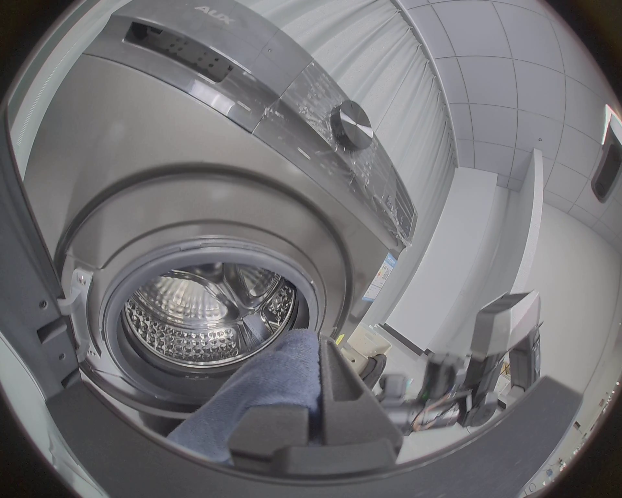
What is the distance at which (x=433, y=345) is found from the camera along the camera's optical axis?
1861mm

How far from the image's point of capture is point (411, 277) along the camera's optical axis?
2187mm

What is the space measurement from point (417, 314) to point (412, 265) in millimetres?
720

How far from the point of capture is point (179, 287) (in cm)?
39.1

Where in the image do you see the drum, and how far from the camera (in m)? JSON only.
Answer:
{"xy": [208, 311], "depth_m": 0.459}

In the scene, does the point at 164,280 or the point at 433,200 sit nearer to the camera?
the point at 164,280

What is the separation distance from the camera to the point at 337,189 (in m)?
0.192

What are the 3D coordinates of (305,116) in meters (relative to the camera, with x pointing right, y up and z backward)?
(-0.005, 0.123, -0.131)

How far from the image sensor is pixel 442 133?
1.452 meters

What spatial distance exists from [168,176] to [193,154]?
0.093 ft

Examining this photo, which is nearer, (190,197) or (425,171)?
(190,197)

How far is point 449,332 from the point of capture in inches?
70.20

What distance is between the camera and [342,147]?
0.167 metres

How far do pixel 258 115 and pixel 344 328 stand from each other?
1.257ft

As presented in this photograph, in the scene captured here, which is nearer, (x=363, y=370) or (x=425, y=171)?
(x=363, y=370)

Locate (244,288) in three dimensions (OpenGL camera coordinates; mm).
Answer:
(-214, -130, -512)

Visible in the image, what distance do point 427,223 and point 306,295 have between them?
226.4cm

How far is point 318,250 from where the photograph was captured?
227mm
